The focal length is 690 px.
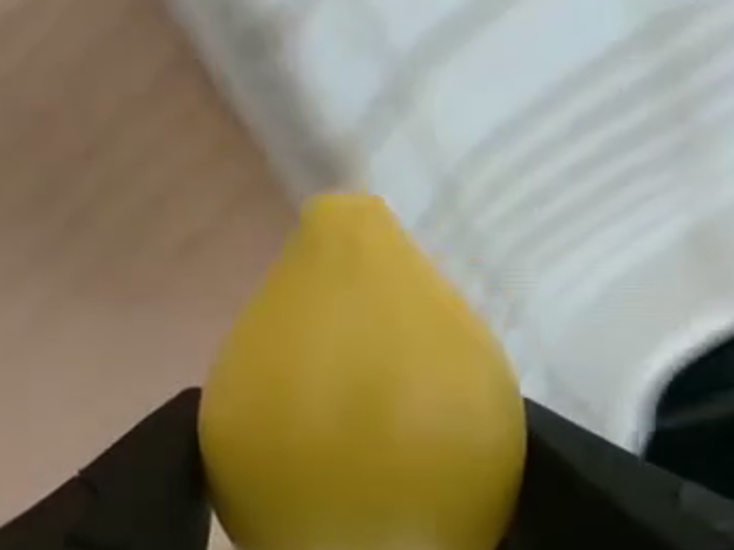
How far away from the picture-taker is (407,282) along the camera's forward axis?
0.255 feet

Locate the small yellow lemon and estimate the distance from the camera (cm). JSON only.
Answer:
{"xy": [360, 411], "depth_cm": 7.3}

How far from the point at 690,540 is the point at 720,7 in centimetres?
9.8

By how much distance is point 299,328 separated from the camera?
0.075 meters

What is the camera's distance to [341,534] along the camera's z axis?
7.3cm

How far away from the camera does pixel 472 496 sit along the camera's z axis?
2.99 inches

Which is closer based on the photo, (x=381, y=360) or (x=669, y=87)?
(x=381, y=360)

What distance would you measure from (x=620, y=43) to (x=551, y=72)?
0.014 metres

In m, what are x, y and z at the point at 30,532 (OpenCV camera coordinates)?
(-0.031, 0.024, 0.059)

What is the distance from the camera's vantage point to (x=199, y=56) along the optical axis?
4.00 inches

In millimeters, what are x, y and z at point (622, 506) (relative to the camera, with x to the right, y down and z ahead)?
(27, 25, 74)

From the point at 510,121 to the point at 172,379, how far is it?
0.075m

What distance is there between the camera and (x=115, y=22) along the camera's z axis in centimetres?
9.5

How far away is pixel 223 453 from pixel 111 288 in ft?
0.152

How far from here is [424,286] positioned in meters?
0.079

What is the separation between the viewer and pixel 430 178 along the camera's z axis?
114 millimetres

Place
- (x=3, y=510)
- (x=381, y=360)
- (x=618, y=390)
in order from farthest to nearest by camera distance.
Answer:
1. (x=618, y=390)
2. (x=3, y=510)
3. (x=381, y=360)

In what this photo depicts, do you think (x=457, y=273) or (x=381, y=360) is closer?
(x=381, y=360)
